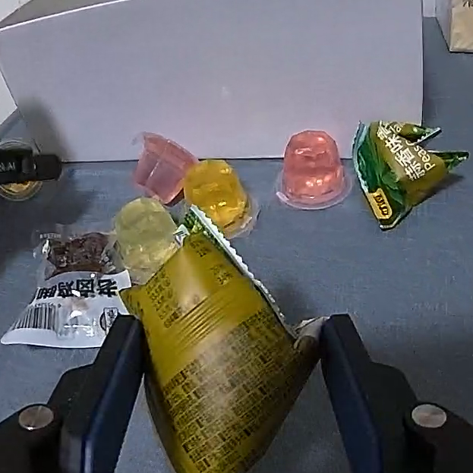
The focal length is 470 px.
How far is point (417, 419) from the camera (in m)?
0.072
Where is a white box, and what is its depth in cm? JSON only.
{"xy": [226, 51], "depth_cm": 25.6}
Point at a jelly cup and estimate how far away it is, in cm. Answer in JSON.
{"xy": [314, 181], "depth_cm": 26.2}
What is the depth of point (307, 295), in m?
0.223
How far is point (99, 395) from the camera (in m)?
0.082
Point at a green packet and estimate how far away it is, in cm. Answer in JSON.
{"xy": [398, 174], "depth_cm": 23.5}
